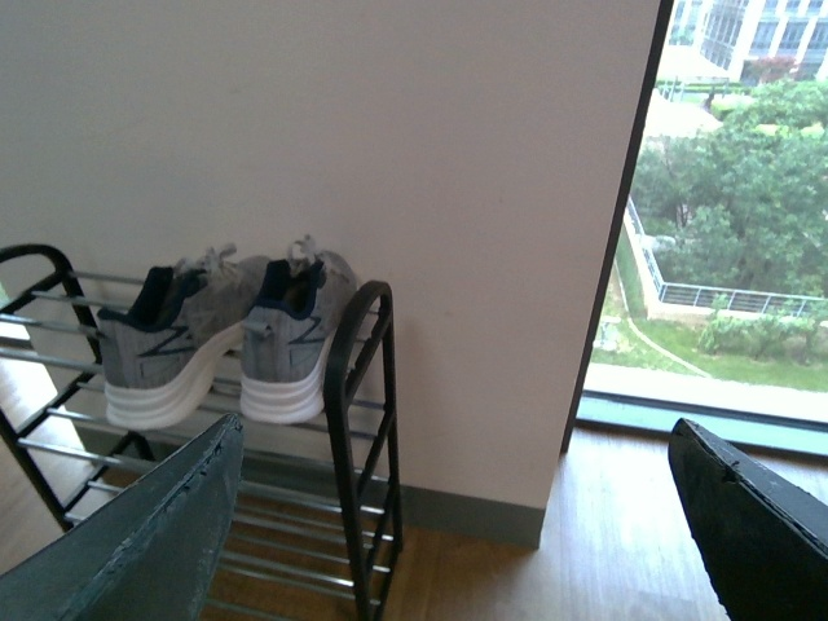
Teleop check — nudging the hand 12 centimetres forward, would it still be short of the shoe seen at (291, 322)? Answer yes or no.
Yes.

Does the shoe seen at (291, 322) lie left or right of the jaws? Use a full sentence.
Measured against the claw, the shoe seen at (291, 322) lies left.

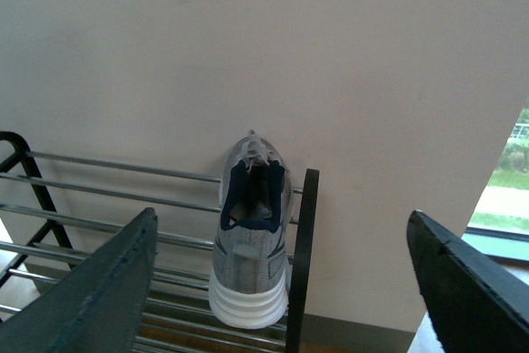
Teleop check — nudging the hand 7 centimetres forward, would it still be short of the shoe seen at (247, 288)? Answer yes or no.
Yes.

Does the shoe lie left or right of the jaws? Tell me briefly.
Measured against the claw, the shoe lies left.

